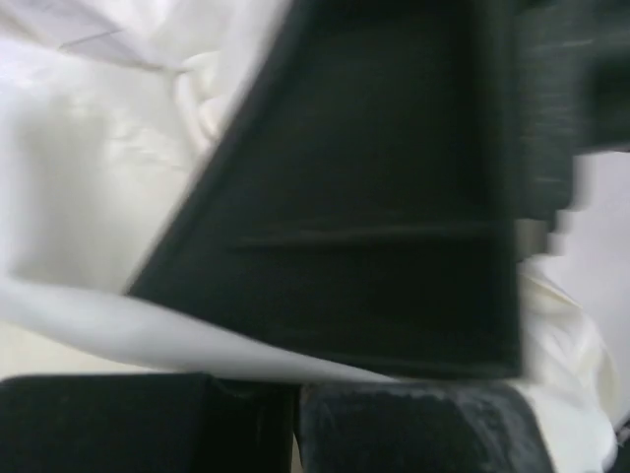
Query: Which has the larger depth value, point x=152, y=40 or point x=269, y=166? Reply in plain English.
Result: When point x=152, y=40 and point x=269, y=166 are compared by camera distance, the farther is point x=152, y=40.
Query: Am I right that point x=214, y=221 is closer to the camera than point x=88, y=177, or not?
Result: Yes.
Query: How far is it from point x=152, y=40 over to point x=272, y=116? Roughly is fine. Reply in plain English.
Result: The vector from point x=152, y=40 to point x=272, y=116 has a length of 16 cm.
